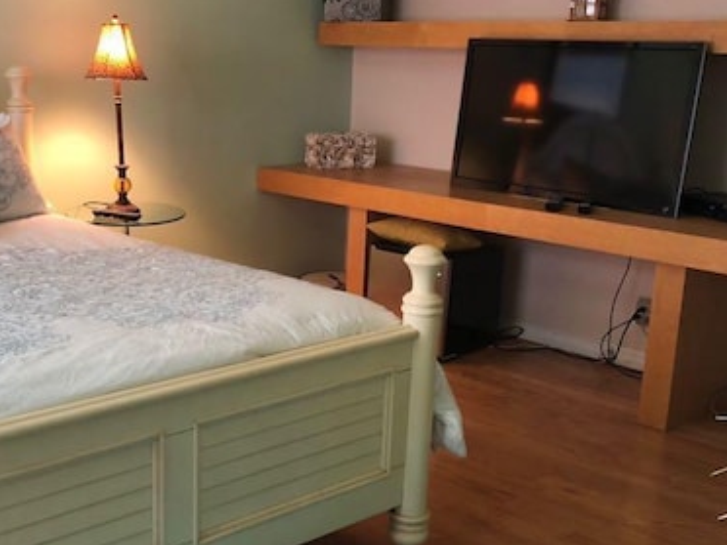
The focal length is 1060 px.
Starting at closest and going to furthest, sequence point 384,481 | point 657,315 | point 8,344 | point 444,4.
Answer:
point 8,344 < point 384,481 < point 657,315 < point 444,4

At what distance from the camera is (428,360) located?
2538 millimetres

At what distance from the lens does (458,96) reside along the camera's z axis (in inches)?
190

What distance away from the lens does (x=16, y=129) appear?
3.78m

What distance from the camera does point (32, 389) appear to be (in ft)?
6.06

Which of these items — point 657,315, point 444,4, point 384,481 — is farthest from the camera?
point 444,4

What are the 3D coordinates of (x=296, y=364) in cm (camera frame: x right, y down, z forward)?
(-14, 20, 224)

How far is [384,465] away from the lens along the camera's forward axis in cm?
254

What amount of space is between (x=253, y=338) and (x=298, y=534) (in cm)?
48

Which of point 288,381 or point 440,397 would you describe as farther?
point 440,397

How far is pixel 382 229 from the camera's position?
446 centimetres

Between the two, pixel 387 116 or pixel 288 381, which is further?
pixel 387 116

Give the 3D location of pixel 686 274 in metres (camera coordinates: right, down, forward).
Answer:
(1.05, 0.01, 3.56)

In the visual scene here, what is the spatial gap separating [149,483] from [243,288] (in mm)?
659

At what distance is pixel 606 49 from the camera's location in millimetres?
3960

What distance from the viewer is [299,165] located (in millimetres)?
5027

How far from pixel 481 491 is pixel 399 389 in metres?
0.73

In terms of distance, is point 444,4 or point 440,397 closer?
point 440,397

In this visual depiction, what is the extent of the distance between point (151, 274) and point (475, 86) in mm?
2134

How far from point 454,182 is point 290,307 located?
221 cm

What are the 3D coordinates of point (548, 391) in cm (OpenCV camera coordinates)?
(69, 45, 405)

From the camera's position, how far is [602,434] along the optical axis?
11.9 ft

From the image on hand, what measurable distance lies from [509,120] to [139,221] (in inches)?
59.7
